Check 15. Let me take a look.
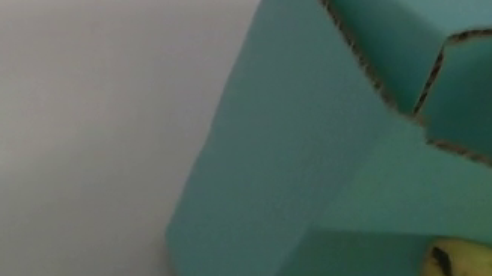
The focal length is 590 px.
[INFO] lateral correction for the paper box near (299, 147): right
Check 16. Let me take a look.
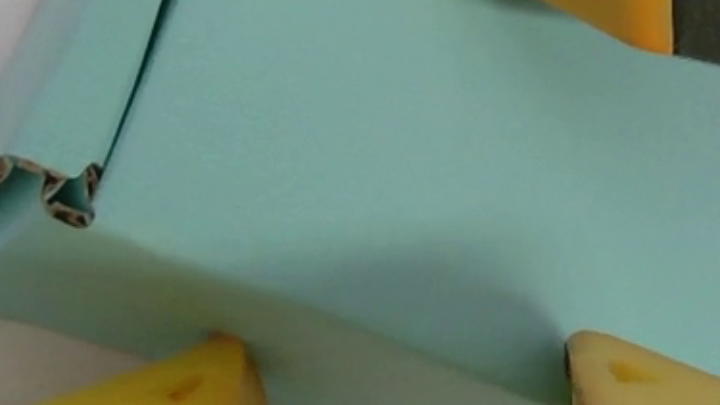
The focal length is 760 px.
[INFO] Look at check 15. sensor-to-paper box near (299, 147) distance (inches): 4
